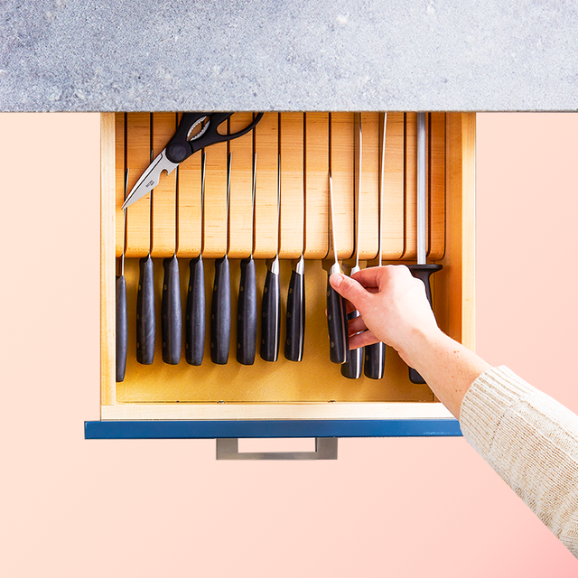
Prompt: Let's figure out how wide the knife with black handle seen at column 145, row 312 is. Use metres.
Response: 0.020

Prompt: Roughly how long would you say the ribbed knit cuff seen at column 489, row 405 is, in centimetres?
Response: 7.7

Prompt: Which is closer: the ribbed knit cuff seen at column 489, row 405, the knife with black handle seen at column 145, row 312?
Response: ribbed knit cuff

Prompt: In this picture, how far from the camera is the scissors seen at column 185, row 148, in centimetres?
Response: 96.0

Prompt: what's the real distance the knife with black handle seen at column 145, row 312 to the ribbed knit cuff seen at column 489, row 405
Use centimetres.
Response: 42.6

